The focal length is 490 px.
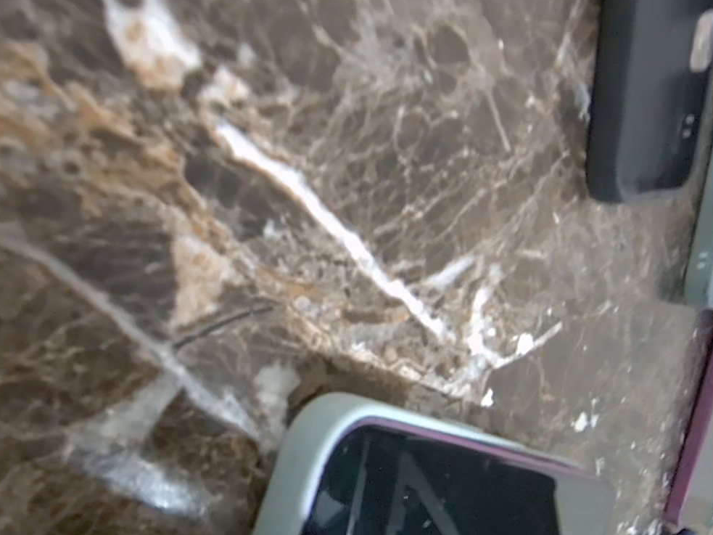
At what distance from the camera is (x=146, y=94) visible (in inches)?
2.85

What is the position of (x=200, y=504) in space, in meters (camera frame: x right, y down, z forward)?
(-0.030, 0.042, 0.086)

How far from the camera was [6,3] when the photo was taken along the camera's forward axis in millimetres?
58

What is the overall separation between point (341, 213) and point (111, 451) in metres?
0.062

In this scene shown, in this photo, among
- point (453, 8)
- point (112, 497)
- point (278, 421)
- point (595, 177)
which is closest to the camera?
point (112, 497)

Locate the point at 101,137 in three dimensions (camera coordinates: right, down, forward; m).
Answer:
(-0.038, -0.018, 0.068)

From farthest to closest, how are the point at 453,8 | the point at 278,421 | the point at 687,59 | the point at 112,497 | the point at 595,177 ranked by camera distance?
the point at 687,59, the point at 595,177, the point at 453,8, the point at 278,421, the point at 112,497

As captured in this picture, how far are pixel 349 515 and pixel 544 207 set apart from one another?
0.107 meters

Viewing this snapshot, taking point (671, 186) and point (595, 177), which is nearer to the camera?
point (595, 177)

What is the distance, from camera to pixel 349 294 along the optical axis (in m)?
0.109

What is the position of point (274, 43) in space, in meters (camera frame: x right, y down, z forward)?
(-0.015, -0.037, 0.088)

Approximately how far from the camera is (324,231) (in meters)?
0.101

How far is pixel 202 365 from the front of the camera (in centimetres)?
8.4

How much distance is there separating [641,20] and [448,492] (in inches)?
5.68

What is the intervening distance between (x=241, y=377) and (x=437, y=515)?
64mm

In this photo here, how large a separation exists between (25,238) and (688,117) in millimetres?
227

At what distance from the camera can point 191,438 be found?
8.3 cm

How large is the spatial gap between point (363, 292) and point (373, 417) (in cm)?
2.6

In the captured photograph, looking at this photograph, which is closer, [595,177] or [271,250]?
[271,250]

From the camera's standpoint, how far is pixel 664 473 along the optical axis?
298 millimetres

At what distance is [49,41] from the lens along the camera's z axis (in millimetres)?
62

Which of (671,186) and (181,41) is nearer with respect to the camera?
(181,41)

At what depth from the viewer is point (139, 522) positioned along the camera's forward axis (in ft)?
0.254
